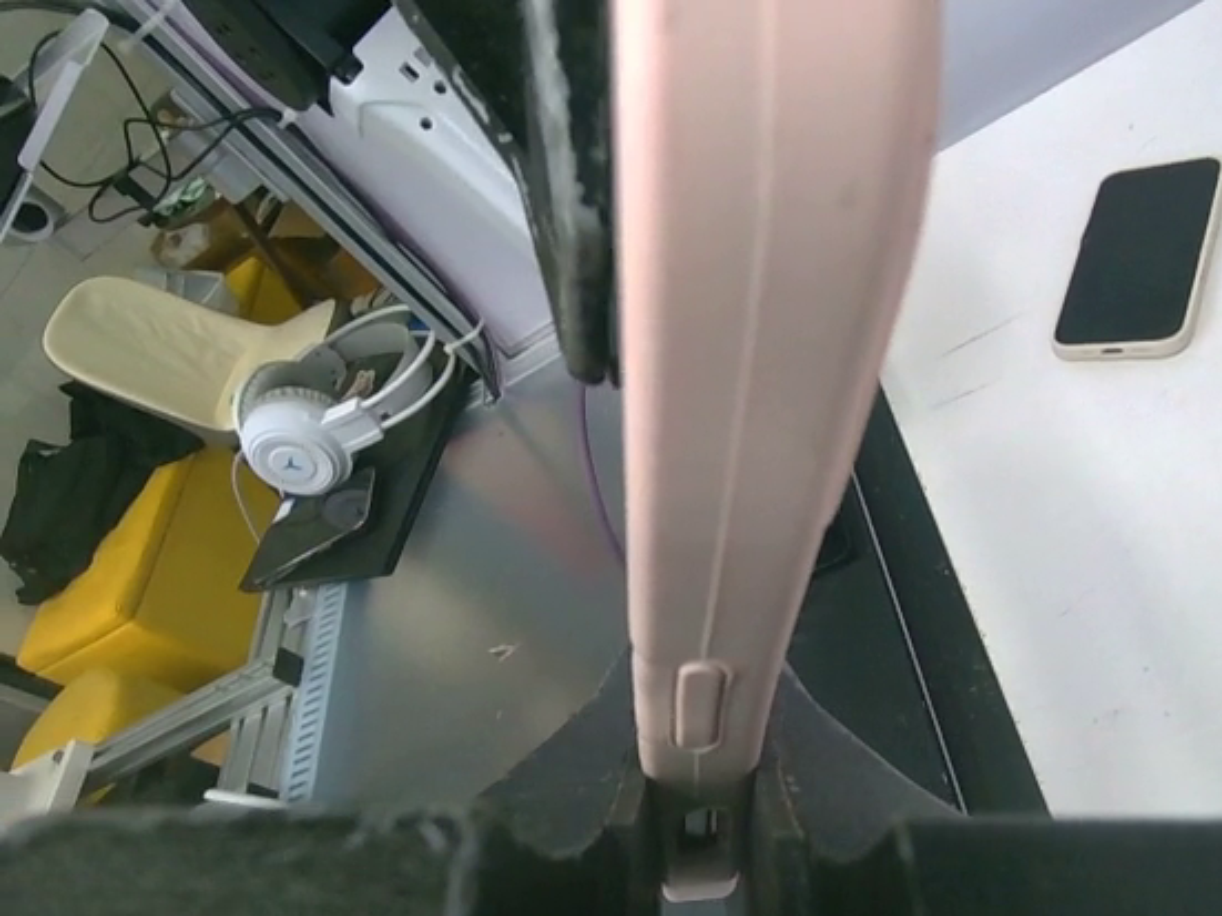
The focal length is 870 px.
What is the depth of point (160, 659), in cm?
205.5
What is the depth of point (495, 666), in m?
0.62
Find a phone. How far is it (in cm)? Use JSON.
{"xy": [1145, 245], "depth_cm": 50.9}
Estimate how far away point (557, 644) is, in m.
0.60
